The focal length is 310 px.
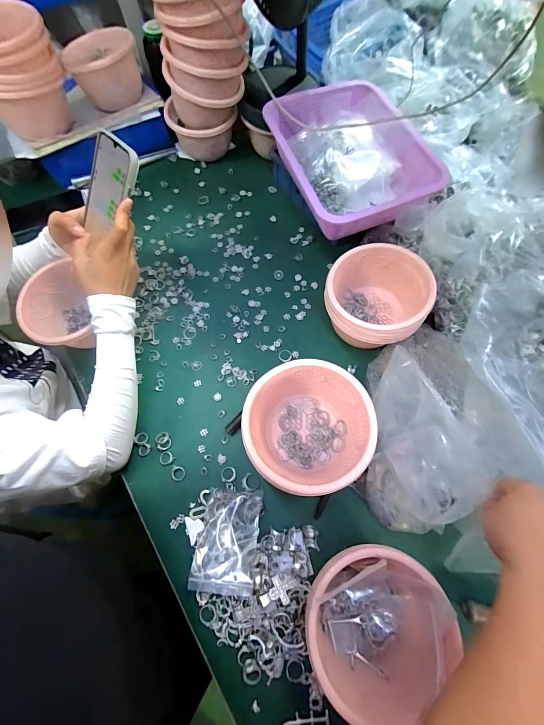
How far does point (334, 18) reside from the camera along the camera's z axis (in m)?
0.741

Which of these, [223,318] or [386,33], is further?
[386,33]

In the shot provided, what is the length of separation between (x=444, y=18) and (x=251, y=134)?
1.694ft

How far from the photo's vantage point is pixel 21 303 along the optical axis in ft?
1.565

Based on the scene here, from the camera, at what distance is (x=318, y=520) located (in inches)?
17.12

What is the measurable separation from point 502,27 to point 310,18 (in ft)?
1.422

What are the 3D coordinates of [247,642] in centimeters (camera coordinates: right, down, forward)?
(-3.0, 34.4, 38.0)

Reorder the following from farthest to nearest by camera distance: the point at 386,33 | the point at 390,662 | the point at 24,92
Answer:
the point at 386,33 → the point at 24,92 → the point at 390,662

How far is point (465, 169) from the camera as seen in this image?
0.534 meters

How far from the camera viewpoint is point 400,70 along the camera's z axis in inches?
24.83

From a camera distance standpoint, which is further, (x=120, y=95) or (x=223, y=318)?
(x=120, y=95)

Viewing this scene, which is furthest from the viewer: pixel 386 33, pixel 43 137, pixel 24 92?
pixel 386 33

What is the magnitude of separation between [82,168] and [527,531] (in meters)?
0.935

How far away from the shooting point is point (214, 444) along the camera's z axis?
480mm

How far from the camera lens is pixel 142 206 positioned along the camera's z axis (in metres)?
0.686

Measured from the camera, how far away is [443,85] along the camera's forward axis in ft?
2.028

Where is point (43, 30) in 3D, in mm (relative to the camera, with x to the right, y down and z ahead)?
(-389, -565, 528)

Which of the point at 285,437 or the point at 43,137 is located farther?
the point at 43,137

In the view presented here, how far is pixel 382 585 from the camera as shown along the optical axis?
1.211 feet

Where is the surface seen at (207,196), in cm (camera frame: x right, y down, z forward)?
(-14.3, -36.9, 69.1)

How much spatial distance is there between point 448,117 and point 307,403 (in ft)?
2.017

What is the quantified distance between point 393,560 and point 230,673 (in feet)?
0.807

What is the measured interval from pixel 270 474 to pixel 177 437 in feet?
0.675
